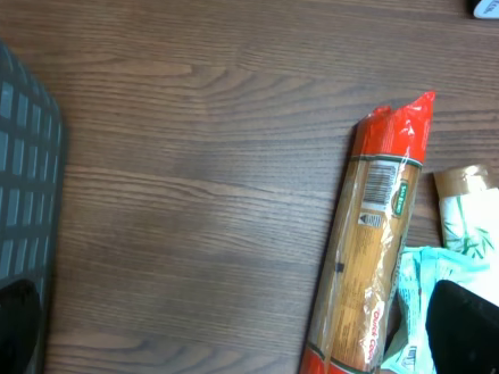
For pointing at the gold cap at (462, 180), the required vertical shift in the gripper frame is down.
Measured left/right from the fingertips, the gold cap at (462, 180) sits 22.1 cm to the right.
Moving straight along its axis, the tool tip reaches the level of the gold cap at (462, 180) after 23.7 cm.
